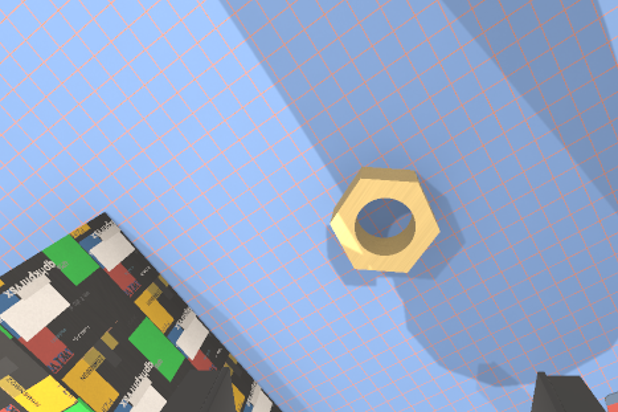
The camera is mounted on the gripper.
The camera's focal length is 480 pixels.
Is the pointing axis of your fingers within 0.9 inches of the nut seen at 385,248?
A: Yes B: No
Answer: A: Yes
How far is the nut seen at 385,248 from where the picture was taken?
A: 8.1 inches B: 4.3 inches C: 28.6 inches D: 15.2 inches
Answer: A: 8.1 inches
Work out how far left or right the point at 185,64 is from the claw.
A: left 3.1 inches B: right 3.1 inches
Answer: A: left 3.1 inches
